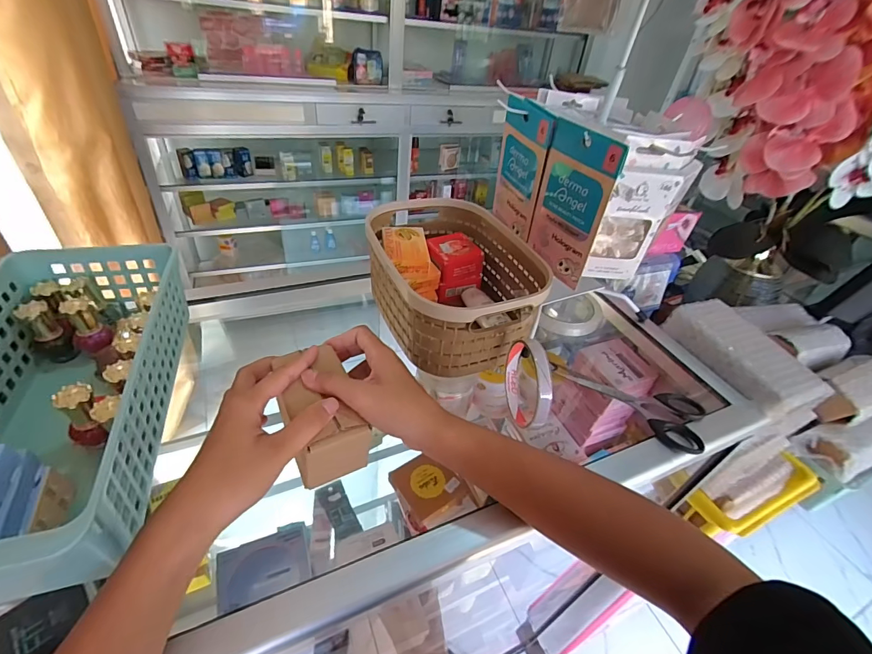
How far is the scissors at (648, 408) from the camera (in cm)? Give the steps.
Opposite edges: (551, 366), (703, 442)
True span across the line of sight ≈ 18.1 cm
Apparent span = √((703 - 551)² + (442 - 366)²) = 170 px
Focal length ≈ 410 px
Distance = focal length × true span / apparent span = 410 × 18.1 / 170 = 43.7 cm
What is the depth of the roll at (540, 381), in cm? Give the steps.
Opposite edges: (529, 338), (528, 428)
True span across the line of sight ≈ 8.2 cm
Apparent span = √((529 - 528)² + (428 - 338)²) = 90 px
Distance = focal length × true span / apparent span = 410 × 8.2 / 90 = 37.4 cm
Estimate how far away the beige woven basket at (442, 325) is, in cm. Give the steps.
Opposite edges: (370, 287), (552, 287)
True span across the line of sight ≈ 20.9 cm
Apparent span = 552 - 370 = 182 px
Distance = focal length × true span / apparent span = 410 × 20.9 / 182 = 47.1 cm
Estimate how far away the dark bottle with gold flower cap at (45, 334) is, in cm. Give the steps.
Opposite edges: (26, 301), (67, 362)
True span across the line of sight ≈ 6.8 cm
Apparent span = √((67 - 26)² + (362 - 301)²) = 73 px
Distance = focal length × true span / apparent span = 410 × 6.8 / 73 = 38.2 cm
